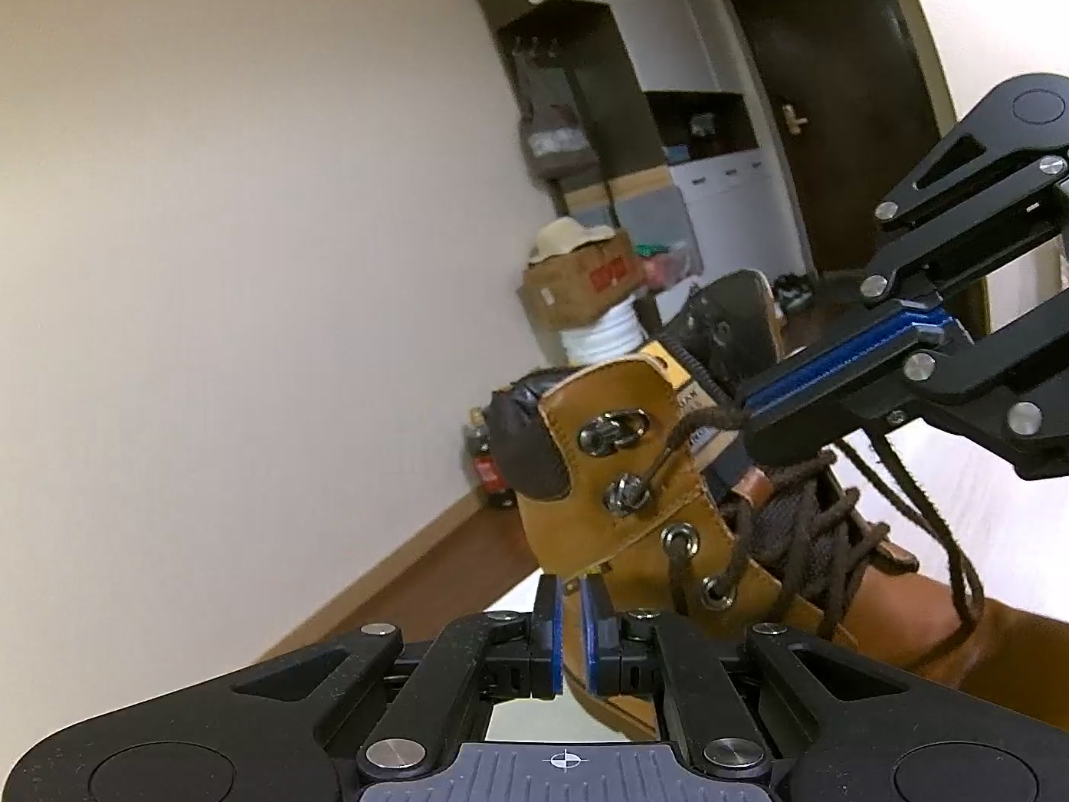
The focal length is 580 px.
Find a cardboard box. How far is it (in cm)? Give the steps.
Position in the image: (568, 290)
Edges: (571, 252), (597, 319)
Size in the image = sqrt((597 - 571)^2 + (319 - 252)^2) = 72 px
Physical size ≈ 25.6 cm
Distance = focal length * physical size / size in the image = 580 * 25.6 / 72 = 206.2 cm
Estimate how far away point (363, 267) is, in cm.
167.0
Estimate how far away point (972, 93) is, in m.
1.186
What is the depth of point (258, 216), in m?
1.396
